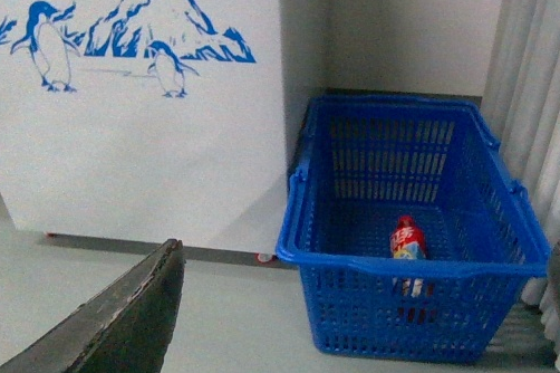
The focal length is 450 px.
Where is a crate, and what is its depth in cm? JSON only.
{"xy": [348, 313], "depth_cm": 64.0}
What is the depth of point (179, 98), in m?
0.644
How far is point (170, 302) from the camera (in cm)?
9.2
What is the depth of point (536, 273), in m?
0.522
